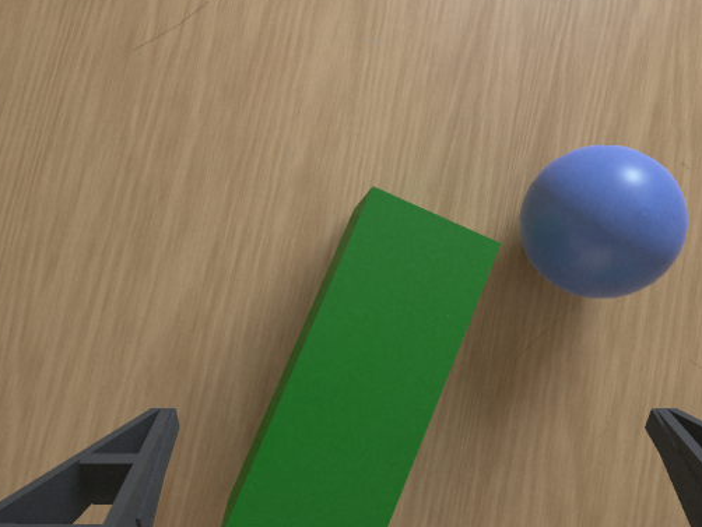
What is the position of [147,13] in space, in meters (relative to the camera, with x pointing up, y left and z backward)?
(0.077, 0.062, -0.176)

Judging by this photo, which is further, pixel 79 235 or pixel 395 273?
pixel 79 235

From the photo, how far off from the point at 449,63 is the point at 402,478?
12.5cm

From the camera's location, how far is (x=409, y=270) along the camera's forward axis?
141mm

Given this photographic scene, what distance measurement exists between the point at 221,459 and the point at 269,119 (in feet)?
0.335

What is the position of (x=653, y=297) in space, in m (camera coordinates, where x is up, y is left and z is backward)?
(-0.011, -0.096, -0.189)

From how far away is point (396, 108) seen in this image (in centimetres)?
18.3

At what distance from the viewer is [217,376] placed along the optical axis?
0.566 feet

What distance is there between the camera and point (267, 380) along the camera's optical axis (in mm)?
174

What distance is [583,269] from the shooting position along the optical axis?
0.499 ft

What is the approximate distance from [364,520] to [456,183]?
0.332 feet

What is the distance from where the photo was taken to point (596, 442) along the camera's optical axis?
0.185m

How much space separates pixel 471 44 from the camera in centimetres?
18.7

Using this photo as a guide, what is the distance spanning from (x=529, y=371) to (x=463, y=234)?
6.3 centimetres

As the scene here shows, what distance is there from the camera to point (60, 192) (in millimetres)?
170
